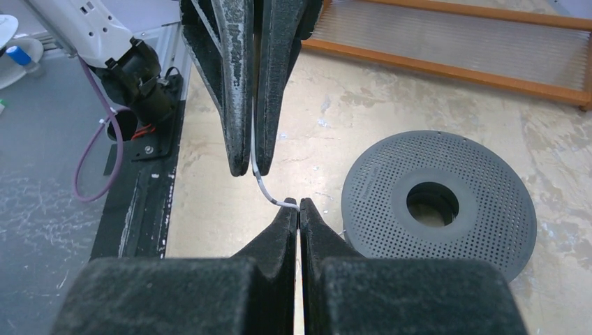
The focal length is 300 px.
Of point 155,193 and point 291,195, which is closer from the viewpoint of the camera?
point 291,195

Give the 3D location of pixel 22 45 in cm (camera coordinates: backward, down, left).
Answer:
(-71.9, -30.4, 66.8)

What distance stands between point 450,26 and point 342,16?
0.211 m

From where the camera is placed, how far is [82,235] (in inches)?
17.70

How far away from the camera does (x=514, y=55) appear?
19.37 inches

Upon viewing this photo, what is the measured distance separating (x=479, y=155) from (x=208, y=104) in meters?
0.447

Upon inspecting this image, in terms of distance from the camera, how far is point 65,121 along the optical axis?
1.934 feet

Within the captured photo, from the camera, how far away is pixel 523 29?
1.713 ft

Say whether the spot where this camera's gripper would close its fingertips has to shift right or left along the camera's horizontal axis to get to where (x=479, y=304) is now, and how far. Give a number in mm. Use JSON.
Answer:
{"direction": "right", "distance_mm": 20}

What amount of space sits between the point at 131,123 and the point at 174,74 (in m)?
0.141

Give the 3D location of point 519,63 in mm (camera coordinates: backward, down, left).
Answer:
(-482, -175, -351)

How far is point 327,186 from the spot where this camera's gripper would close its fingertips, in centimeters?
28.9

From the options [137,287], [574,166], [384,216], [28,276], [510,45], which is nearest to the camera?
[137,287]

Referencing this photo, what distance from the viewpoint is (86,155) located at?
20.99 inches

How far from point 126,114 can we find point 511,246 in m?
0.622

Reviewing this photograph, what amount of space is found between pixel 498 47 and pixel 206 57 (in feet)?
1.835

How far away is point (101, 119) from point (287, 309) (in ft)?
2.140

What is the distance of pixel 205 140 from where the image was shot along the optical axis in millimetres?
517

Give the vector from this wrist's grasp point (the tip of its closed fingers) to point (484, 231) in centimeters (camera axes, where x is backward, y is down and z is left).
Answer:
(-15.7, 4.5, -18.8)

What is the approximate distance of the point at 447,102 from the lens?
0.477 metres

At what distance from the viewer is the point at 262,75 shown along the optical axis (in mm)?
91

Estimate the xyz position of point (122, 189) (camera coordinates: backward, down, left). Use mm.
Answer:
(-482, 27, 287)

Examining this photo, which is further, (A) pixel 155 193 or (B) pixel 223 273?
(A) pixel 155 193

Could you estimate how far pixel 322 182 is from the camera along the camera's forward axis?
1.442 ft

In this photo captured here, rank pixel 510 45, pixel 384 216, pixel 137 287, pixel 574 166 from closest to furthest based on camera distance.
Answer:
1. pixel 137 287
2. pixel 384 216
3. pixel 574 166
4. pixel 510 45

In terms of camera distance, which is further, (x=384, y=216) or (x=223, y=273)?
(x=384, y=216)

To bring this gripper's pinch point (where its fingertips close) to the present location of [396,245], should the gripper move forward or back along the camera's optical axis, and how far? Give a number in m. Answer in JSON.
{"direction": "forward", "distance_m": 0.162}
